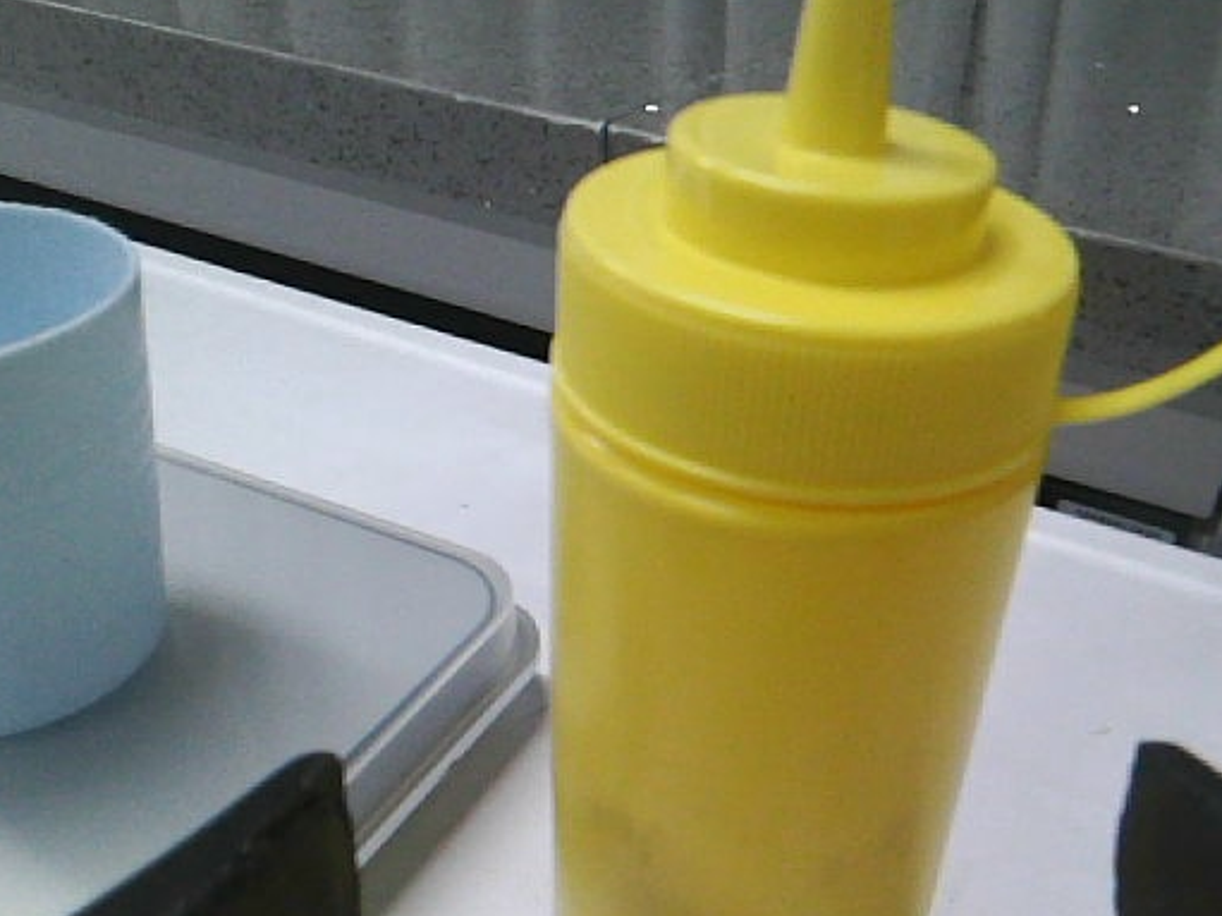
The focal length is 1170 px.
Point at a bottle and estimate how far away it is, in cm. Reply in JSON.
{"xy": [795, 639], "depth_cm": 13.0}
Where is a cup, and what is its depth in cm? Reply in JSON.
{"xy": [53, 469], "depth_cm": 20.1}
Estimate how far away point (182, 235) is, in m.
0.531
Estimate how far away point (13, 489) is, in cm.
19.6
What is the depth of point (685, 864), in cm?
15.1
